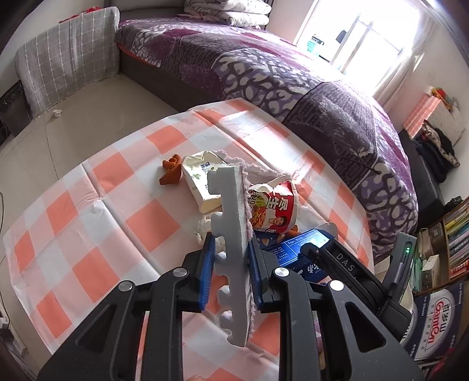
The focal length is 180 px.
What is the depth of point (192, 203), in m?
0.252
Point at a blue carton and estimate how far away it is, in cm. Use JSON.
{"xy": [290, 258], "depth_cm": 20.5}
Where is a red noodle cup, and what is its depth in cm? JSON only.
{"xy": [274, 200], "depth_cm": 20.8}
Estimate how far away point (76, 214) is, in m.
0.189
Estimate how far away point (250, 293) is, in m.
0.117
